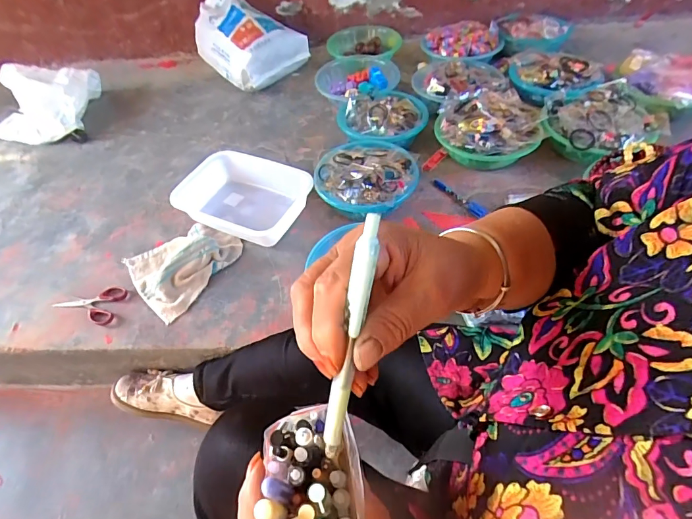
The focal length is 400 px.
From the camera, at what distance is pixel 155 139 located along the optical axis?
1188 millimetres

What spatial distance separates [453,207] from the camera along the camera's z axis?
93.1cm

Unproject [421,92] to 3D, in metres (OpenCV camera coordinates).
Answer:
(0.209, -0.473, 1.143)

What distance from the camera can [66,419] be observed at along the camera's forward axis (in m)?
0.845

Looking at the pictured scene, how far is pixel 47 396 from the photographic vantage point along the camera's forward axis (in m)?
0.869

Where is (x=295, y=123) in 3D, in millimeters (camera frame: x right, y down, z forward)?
(-158, -416, 1215)

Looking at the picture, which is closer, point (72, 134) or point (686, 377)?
point (686, 377)

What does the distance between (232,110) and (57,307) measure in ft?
2.592

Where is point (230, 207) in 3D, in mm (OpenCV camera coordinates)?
(-284, -127, 963)

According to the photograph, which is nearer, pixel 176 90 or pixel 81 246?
pixel 81 246

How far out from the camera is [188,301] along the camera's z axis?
0.800 metres

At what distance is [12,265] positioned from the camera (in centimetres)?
90.0

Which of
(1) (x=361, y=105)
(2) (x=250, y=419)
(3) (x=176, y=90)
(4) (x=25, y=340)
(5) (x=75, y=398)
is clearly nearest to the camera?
(2) (x=250, y=419)

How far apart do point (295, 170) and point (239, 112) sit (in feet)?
1.576

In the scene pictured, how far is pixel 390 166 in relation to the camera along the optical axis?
86.9cm

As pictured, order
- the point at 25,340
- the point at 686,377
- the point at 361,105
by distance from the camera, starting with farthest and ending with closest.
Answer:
1. the point at 361,105
2. the point at 25,340
3. the point at 686,377

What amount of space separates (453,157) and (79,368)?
96.7cm

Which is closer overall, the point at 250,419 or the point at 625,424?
the point at 625,424

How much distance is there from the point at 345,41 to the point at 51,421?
1.495 metres

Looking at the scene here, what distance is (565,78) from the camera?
3.506 ft

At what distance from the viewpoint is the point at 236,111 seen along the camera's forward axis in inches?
50.31

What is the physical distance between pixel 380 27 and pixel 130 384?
1.368 m

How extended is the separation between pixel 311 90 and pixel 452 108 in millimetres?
522
